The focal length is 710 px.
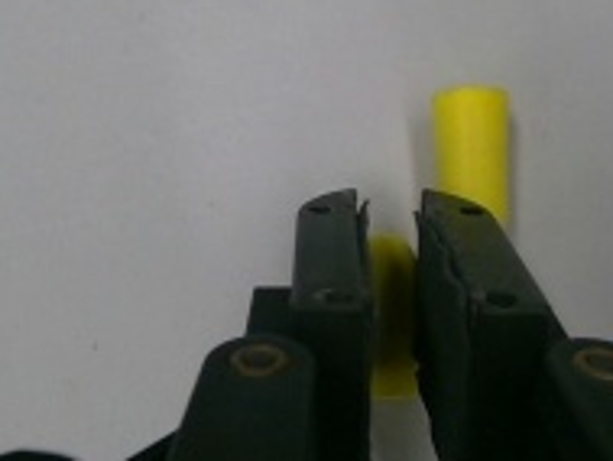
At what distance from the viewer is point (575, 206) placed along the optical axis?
0.12m

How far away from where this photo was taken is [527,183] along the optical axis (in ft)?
0.39

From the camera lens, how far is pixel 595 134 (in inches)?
4.70

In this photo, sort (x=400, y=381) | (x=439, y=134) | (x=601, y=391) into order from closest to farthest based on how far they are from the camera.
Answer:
(x=601, y=391)
(x=400, y=381)
(x=439, y=134)

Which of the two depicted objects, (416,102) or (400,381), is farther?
(416,102)

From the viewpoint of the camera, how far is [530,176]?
0.12 metres

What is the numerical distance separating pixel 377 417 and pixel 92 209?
0.06 m

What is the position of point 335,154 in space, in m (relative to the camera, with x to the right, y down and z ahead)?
(0.005, -0.013, 0.122)

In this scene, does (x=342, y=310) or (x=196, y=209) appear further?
(x=196, y=209)

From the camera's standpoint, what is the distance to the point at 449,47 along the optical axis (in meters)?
0.12

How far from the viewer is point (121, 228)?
0.400 ft

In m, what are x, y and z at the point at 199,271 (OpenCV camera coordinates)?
(-0.018, 0.007, 0.120)

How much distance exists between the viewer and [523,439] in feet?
0.24

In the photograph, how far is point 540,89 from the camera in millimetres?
121

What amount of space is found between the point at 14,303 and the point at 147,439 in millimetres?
32

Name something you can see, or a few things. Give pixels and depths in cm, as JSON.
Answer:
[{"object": "small yellow cylinder", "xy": [394, 306], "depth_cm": 9.3}]

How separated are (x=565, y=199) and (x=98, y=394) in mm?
84

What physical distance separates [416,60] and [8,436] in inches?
3.69
